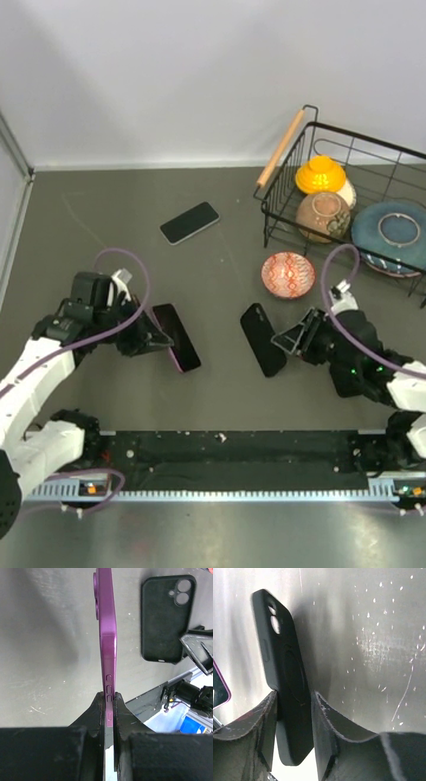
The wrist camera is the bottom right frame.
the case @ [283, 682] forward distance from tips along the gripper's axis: 0.9 cm
